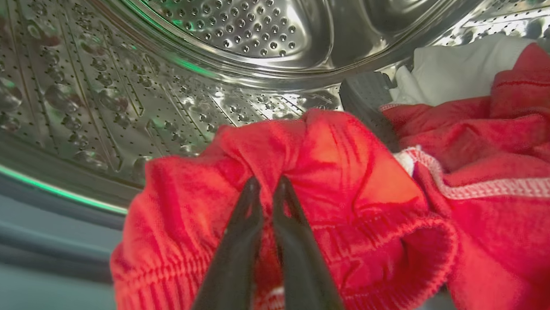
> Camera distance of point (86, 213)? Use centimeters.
13.1cm
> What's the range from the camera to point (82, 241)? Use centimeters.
12.4cm
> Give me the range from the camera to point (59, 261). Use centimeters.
11.3cm
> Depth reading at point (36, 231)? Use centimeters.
11.2cm
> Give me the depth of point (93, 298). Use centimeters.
11.5cm
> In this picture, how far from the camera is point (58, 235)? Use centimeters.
11.8cm
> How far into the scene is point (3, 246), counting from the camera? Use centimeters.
10.0cm
